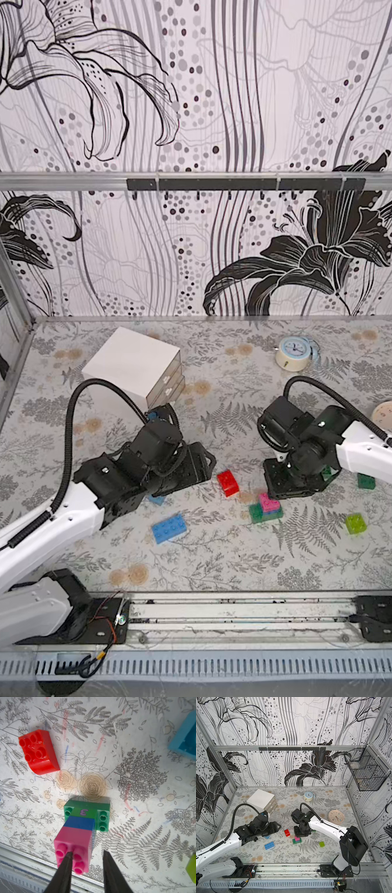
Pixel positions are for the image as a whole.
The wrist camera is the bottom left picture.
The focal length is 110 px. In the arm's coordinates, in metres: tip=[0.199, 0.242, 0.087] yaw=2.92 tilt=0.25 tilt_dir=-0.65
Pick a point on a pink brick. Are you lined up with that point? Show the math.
Pink brick: at (73, 841)
Going straight down, the gripper lands at: (88, 857)
Error right in the image ≈ -0.014 m
Error up in the image ≈ 0.012 m
Image right, in the arm's axes = (cos(yaw), sin(yaw)) = (cos(2.92), sin(2.92)) = (-0.976, 0.220)
Image up, in the arm's axes = (-sin(yaw), cos(yaw)) = (-0.220, -0.976)
Move = error right · image right + error up · image up = -0.014 · (-0.976, 0.220) + 0.012 · (-0.220, -0.976) = (0.011, -0.015) m
New position = tip + move = (0.199, 0.242) + (0.011, -0.015) = (0.210, 0.227) m
Length of the move = √(0.011² + (-0.015)²) = 0.019 m
Lined up (within 0.02 m)? 0.019 < 0.02, so yes
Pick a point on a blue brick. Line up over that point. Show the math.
Blue brick: at (79, 823)
Going straight down, the gripper lands at: (88, 857)
Error right in the image ≈ -0.016 m
Error up in the image ≈ 0.014 m
Image right, in the arm's axes = (cos(yaw), sin(yaw)) = (cos(2.92), sin(2.92)) = (-0.976, 0.220)
Image up, in the arm's axes = (-sin(yaw), cos(yaw)) = (-0.220, -0.976)
Move = error right · image right + error up · image up = -0.016 · (-0.976, 0.220) + 0.014 · (-0.220, -0.976) = (0.013, -0.017) m
New position = tip + move = (0.199, 0.242) + (0.013, -0.017) = (0.212, 0.225) m
Length of the move = √(0.013² + (-0.017)²) = 0.021 m
Lined up before moving (within 0.02 m)? 0.021 ≥ 0.02, so no
